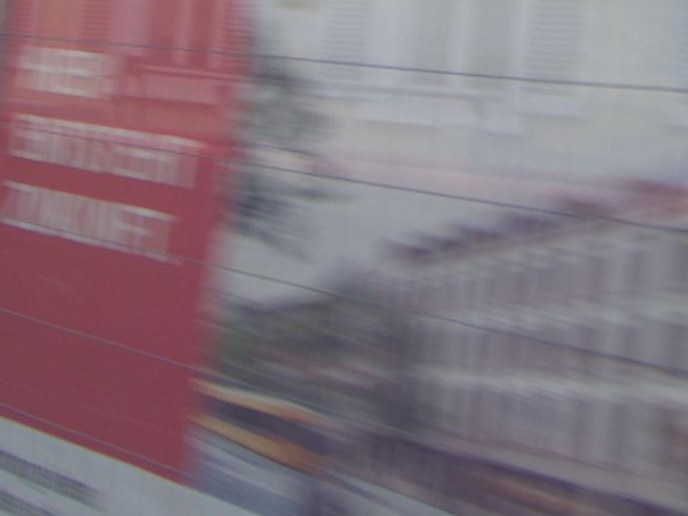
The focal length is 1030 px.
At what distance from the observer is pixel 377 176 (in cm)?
234

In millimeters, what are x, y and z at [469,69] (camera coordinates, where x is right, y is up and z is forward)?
(270, 387, 2165)

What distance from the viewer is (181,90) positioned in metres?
2.68

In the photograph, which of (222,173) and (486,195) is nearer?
(486,195)

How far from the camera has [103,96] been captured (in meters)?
2.82

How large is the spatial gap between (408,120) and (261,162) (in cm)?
43

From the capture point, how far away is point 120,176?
110 inches

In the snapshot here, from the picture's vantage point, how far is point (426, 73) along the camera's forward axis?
87.3 inches

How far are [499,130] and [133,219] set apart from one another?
108 centimetres

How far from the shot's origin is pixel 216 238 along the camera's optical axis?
2606mm

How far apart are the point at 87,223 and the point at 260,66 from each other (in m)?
0.70

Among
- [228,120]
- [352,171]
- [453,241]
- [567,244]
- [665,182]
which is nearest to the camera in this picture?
[665,182]

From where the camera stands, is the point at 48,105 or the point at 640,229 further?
the point at 48,105

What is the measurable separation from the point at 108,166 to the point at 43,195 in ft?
0.87

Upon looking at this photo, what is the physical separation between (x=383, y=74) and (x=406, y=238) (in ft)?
1.19

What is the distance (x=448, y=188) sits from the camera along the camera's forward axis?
2.23m

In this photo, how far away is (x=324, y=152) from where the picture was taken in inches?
95.5

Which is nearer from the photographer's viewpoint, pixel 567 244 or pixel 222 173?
pixel 567 244

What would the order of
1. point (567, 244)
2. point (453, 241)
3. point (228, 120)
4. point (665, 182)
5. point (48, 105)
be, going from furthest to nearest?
point (48, 105)
point (228, 120)
point (453, 241)
point (567, 244)
point (665, 182)

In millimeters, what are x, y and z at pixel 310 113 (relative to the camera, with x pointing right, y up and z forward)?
(-76, 328, 2417)

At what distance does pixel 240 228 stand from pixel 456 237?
60 cm

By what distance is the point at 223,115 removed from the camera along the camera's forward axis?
2574mm

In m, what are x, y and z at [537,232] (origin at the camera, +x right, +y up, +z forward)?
(0.40, 0.05, 2.09)
